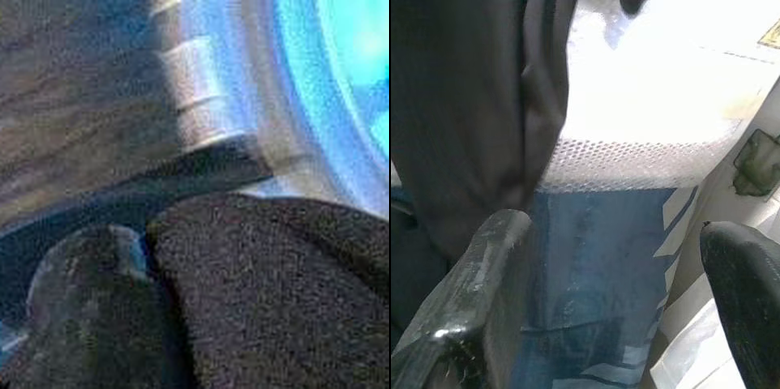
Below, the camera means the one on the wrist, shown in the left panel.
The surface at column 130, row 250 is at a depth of 81 millimetres.
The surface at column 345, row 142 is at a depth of 527 millimetres.
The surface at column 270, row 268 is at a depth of 76 millimetres.
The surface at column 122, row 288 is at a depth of 71 millimetres.
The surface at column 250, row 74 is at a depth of 515 millimetres.
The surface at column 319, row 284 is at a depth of 76 millimetres.
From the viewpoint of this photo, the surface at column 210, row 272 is 76 millimetres away.
